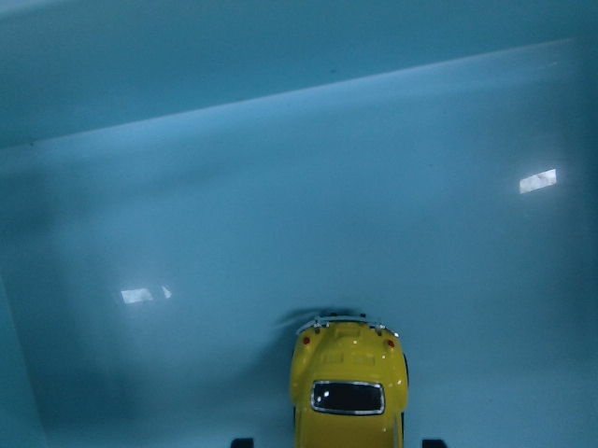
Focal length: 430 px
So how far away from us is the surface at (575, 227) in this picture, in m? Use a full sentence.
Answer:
The distance from the camera to the surface at (575, 227) is 0.177m.
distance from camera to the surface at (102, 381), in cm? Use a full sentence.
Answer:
In this image, the depth of the surface at (102, 381) is roughly 20.5cm.
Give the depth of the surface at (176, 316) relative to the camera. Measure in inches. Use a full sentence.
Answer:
The estimated depth of the surface at (176, 316) from the camera is 7.8in.
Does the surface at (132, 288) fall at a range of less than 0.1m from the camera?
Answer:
no
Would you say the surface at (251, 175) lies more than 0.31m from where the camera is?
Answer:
no
